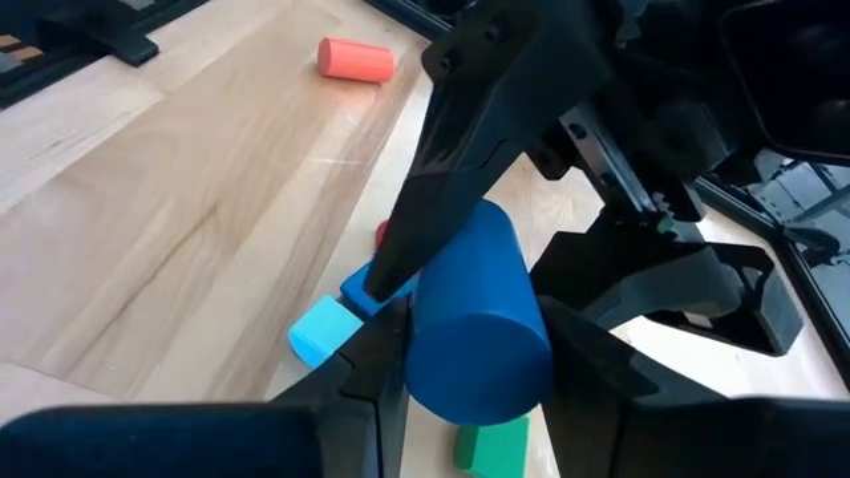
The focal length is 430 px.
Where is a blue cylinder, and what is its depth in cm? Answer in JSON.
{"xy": [474, 319], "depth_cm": 7.9}
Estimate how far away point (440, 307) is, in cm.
8.4
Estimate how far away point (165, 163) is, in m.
0.247
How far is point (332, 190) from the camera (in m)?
0.293
